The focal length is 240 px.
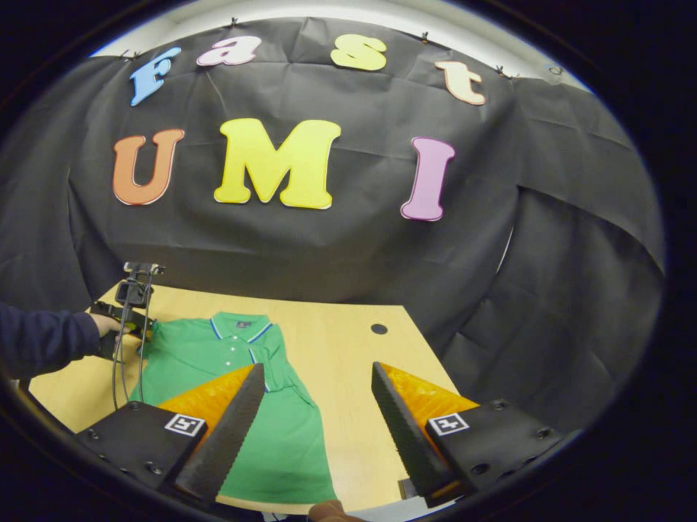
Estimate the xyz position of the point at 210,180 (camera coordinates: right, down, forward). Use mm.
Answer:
(-404, -281, 571)

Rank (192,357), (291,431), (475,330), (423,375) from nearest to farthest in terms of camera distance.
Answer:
(291,431)
(192,357)
(423,375)
(475,330)

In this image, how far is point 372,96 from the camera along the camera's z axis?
551mm

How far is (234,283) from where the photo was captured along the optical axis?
0.71m

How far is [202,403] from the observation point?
0.250 feet

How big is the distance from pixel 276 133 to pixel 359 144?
0.24 meters

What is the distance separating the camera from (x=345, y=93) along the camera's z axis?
539mm

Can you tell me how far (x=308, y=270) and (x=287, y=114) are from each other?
0.56 meters

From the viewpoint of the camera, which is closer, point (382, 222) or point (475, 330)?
point (382, 222)

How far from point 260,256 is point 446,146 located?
0.73 metres

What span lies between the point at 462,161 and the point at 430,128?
16.2cm

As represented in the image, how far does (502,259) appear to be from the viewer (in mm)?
800

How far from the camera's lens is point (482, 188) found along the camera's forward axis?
700mm

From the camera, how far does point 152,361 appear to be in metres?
0.34

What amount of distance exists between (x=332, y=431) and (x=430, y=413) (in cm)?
37.6

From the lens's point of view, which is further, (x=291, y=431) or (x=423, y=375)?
(x=423, y=375)

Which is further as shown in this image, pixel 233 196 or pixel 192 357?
pixel 233 196

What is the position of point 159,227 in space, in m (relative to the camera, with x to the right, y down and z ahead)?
(-0.612, -0.135, 0.571)

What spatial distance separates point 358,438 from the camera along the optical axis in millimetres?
314

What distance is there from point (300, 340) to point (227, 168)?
602mm

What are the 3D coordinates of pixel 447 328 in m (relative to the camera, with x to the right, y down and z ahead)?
(0.449, 0.332, 0.931)

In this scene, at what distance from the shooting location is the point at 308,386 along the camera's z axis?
0.43 metres

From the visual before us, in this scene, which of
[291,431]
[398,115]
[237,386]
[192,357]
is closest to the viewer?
[237,386]
